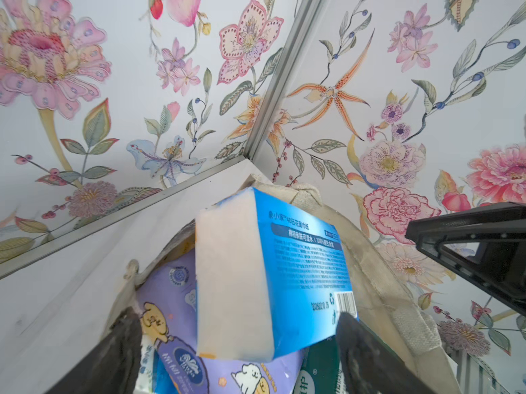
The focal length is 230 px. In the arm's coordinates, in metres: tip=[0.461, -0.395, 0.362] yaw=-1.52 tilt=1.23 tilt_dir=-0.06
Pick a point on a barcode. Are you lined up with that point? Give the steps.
Barcode: pixel (343, 296)
Spot straight below the gripper: (213, 352)
Error right in the image ≈ 0.101 m
Error up in the image ≈ 0.040 m
Image right, in the arm's axes = (cos(yaw), sin(yaw)) = (cos(-1.52), sin(-1.52)) = (0.051, -0.999)
Image up, in the arm's axes = (-sin(yaw), cos(yaw)) = (0.999, 0.051)
Move = error right * image right + error up * image up = 0.101 * (0.051, -0.999) + 0.040 * (0.999, 0.051) = (0.045, -0.099) m
New position = tip + move = (0.461, -0.395) + (0.045, -0.099) = (0.506, -0.494) m
Distance to move = sqrt(0.045^2 + (-0.099)^2) = 0.109 m
Lined up (within 0.02 m)? 0.109 >= 0.02, so no
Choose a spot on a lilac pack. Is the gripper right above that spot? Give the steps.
Lilac pack: pixel (215, 382)
Spot straight below the gripper: (213, 352)
Error right in the image ≈ 0.009 m
Error up in the image ≈ -0.010 m
Image right, in the arm's axes = (cos(yaw), sin(yaw)) = (cos(-1.52), sin(-1.52)) = (0.051, -0.999)
Image up, in the arm's axes = (-sin(yaw), cos(yaw)) = (0.999, 0.051)
Move = error right * image right + error up * image up = 0.009 * (0.051, -0.999) + (-0.010) * (0.999, 0.051) = (-0.010, -0.010) m
New position = tip + move = (0.461, -0.395) + (-0.010, -0.010) = (0.451, -0.405) m
Distance to move = sqrt((-0.010)^2 + (-0.010)^2) = 0.014 m
Lined up (within 0.02 m)? 0.014 < 0.02, so yes
